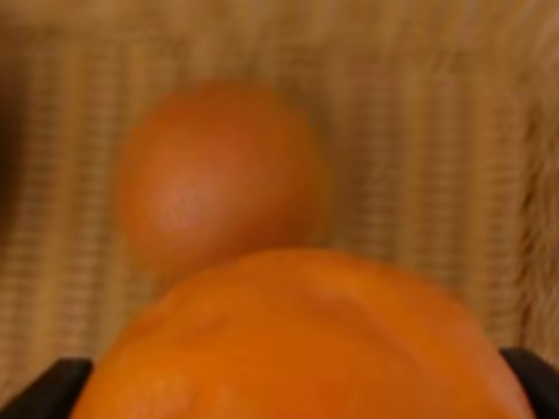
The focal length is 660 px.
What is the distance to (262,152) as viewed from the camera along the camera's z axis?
193 mm

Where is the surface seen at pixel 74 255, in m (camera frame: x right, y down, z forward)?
(-0.072, 0.016, 0.234)

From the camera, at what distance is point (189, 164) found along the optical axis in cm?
18.9

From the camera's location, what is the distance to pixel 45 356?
22.6 cm

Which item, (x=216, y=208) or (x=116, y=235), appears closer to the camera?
(x=216, y=208)

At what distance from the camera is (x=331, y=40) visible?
241 mm

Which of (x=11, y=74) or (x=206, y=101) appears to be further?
(x=11, y=74)

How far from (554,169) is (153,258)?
139 millimetres

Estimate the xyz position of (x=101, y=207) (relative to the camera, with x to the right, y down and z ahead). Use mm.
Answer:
(-64, -1, 239)

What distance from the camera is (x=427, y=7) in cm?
22.3

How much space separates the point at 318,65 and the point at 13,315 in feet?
0.46

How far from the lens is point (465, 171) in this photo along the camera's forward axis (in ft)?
0.81

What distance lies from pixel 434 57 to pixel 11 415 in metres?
0.20

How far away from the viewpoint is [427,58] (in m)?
0.25

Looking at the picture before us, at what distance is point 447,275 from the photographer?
0.24 m

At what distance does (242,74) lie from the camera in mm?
247

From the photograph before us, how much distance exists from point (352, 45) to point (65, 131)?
10.8 centimetres

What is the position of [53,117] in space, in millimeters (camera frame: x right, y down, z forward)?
(-82, -33, 242)

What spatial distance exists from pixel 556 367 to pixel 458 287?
0.435ft

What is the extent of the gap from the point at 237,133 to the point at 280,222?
0.03 m
